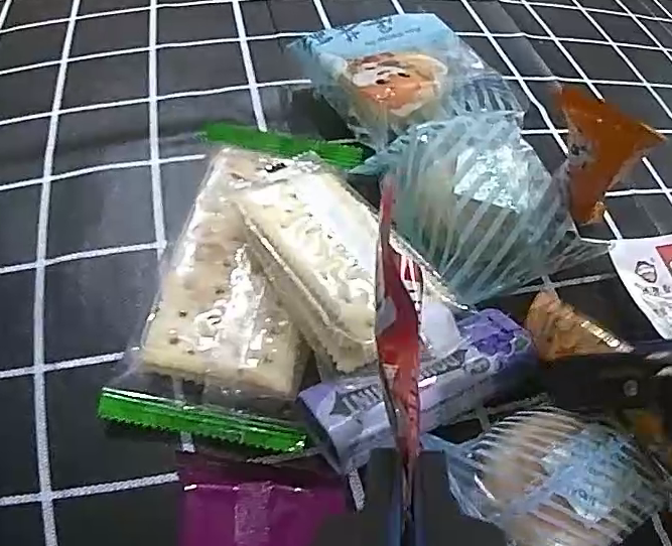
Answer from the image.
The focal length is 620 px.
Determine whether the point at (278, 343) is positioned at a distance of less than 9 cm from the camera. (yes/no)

no

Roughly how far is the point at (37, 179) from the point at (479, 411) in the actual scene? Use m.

about 0.205 m

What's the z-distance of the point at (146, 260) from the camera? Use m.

about 0.229 m

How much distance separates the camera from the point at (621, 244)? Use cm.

about 24.9 cm

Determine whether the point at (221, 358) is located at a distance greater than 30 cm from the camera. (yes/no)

no

